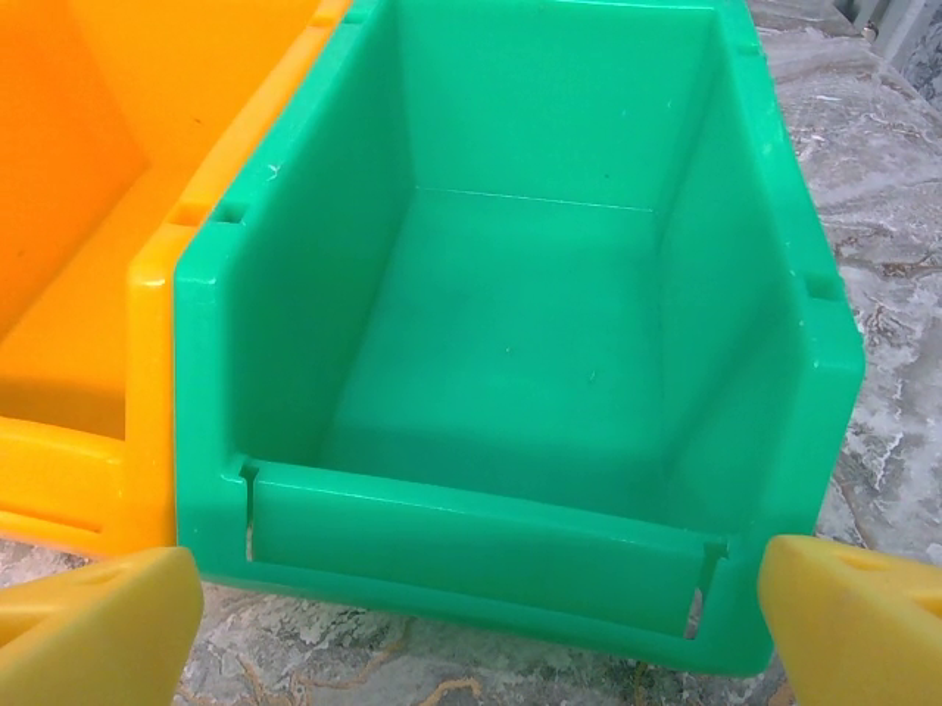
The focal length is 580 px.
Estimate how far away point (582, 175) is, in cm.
21.8
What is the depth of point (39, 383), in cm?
18.2
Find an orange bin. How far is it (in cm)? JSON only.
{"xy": [89, 265], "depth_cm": 21.4}
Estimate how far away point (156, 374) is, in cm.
11.0
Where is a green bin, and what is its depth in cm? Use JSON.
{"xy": [517, 339], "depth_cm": 19.1}
